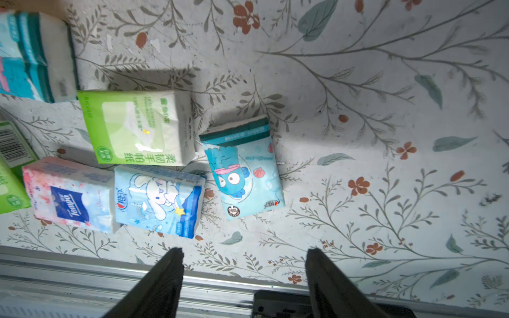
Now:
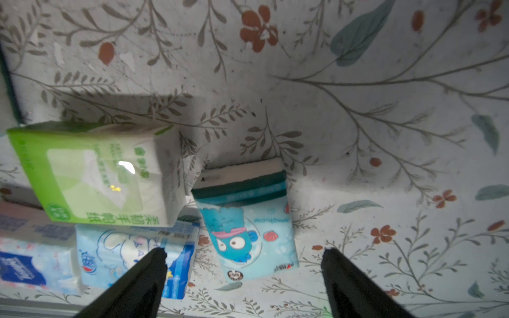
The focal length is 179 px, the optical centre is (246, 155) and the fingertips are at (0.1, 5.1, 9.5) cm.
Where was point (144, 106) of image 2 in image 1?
[166, 78]
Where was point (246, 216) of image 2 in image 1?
[239, 154]
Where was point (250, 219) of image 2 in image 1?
[243, 157]
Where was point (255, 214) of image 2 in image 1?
[246, 152]
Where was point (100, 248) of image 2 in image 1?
[131, 186]
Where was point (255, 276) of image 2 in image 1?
[251, 218]
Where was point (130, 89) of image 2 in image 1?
[156, 65]
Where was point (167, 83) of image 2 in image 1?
[182, 59]
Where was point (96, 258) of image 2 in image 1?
[128, 195]
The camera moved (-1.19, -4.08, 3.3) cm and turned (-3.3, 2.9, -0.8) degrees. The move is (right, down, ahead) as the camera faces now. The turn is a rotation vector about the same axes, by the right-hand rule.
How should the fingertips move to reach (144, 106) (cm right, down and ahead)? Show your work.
Match in image 1: (166, 78)
Lens distortion: small, but non-square pixels can throw off triangulation
Depth ≈ 10.6 cm
Right of the camera ≈ -6.1 cm
Down from the camera ≈ -2.7 cm
From the fingertips = (right, down, depth) − fingertips = (-6.1, -2.7, 10.6) − (0.1, 5.1, 9.5) = (-6.2, -7.8, 1.1) cm
Between the fingers? no
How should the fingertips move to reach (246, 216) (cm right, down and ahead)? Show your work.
Match in image 1: (239, 154)
Lens distortion: small
Corrected for the turn = (239, 154) rotated by (3.3, -2.9, 0.8) degrees = (230, 143)
Parallax in y = 143 − 216 = -73 px
Pixels from centre = 143 − 155 = -12 px
Depth = (focal length × move down − pixels from centre × move ahead) ÷ parallax = (179 × (-4.08) − (-12) × 3.3) ÷ (-73) = (-730.32 − (-39.6)) ÷ (-73) = -690.72 ÷ (-73) = 9.5 cm
Right of the camera ≈ 0.0 cm
Down from the camera ≈ 3.0 cm
From the fingertips = (right, down, depth) − fingertips = (0.0, 3.0, 9.5) − (0.1, 5.1, 9.5) = (-0.1, -2.1, 0.0) cm
Between the fingers? no
